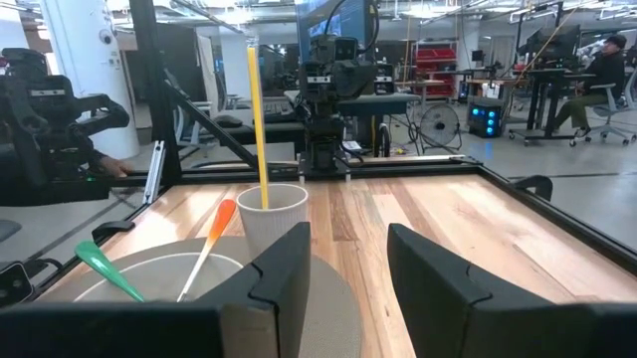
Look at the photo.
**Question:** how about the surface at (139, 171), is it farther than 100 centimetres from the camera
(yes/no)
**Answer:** no

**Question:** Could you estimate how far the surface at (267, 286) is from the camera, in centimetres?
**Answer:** about 6.4 centimetres

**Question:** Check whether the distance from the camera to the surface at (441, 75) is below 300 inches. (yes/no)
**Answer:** yes

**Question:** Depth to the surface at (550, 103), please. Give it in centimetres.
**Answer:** about 403.5 centimetres

